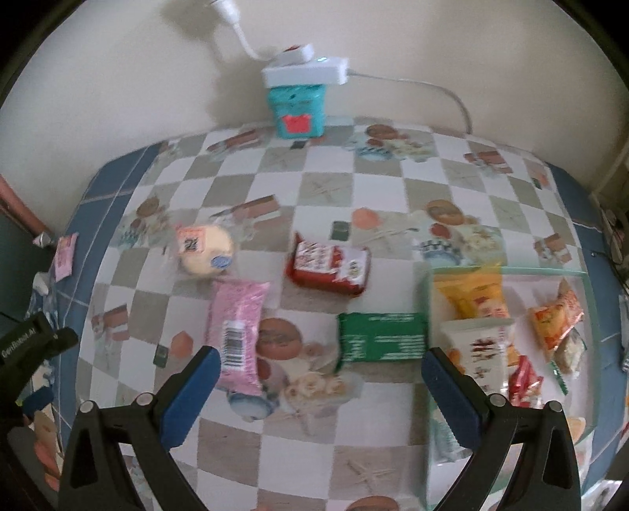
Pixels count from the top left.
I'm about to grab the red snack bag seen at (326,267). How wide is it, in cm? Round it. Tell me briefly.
Roughly 4 cm.
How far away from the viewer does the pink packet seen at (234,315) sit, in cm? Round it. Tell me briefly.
Estimated at 19 cm.
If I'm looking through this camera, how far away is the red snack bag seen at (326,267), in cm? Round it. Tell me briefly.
Looks like 22 cm.
